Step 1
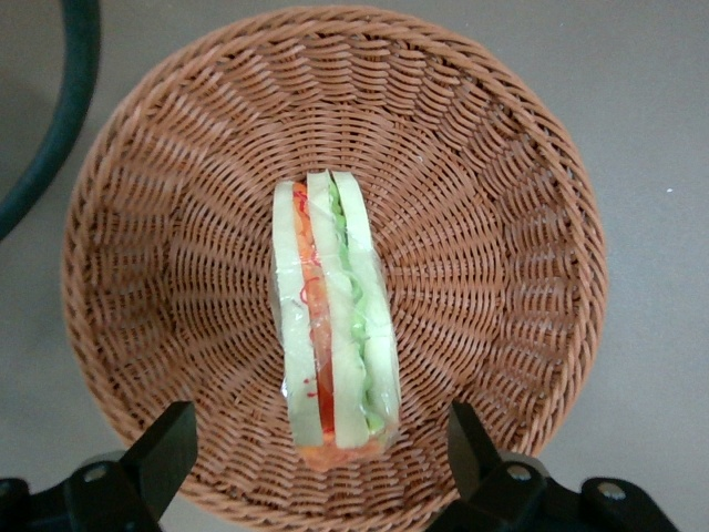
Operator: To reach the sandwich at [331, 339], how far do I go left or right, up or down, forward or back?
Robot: Seen from the gripper's frame, the fingertips reach the sandwich at [331, 339] by moving 0.001 meters to the right, 0.019 meters up and 0.025 meters forward.
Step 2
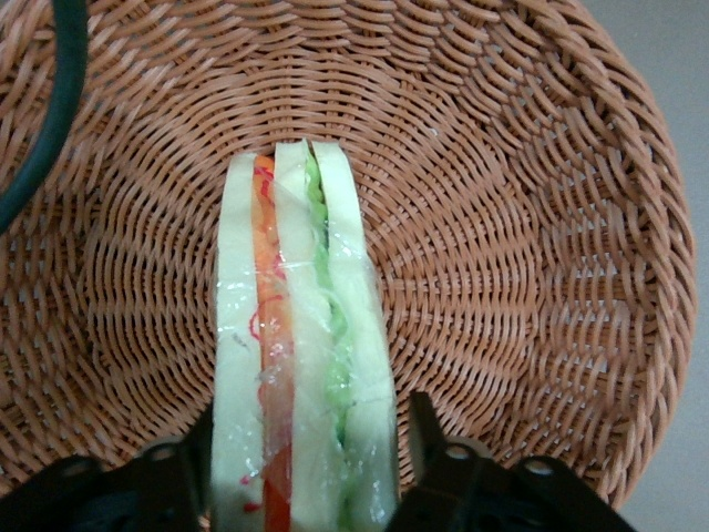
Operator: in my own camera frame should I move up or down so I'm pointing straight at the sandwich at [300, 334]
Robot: For the fingers to point right at the sandwich at [300, 334], the wrist-cam view says move up.
